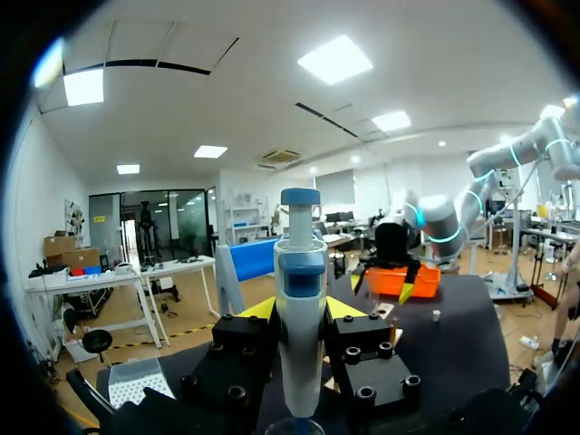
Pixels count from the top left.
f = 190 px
The picture puts the pipette at pixel (301, 309) at a depth of 0.3 feet.
The z-distance from the camera to pixel (286, 171) is 18.3 feet.
Ranking pixel (296, 139) and pixel (287, 92) by depth, the farther comes out as pixel (296, 139).
The distance from the camera to pixel (349, 101) is 7.3 feet.
In the depth comparison of pixel (158, 168) and pixel (415, 183), the closer one is pixel (158, 168).
The camera sees pixel (365, 159) at a depth of 16.2 feet.
